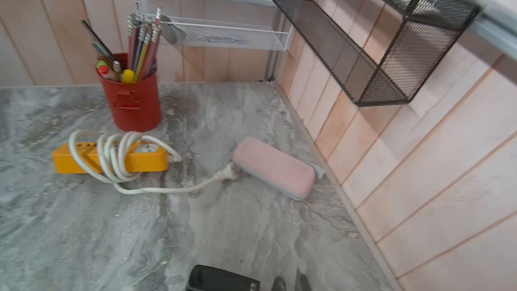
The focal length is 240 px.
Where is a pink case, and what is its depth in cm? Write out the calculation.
Position in the image: (273, 166)
Edge pixels: (235, 149), (312, 186)
Size in the image = sqrt((312 - 235)^2 + (186 - 149)^2) = 85 px
Actual size: about 17.3 cm
Distance from the camera = focal length * actual size / size in the image = 240 * 17.3 / 85 = 48.8 cm
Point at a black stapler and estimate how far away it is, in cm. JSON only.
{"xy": [223, 285], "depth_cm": 32.7}
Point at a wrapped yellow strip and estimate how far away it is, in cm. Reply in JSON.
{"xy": [112, 160], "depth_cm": 37.3}
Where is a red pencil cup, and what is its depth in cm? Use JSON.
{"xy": [135, 99], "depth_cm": 43.8}
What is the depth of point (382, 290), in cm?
42.6
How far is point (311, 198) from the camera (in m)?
0.507
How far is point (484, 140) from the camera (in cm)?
32.6
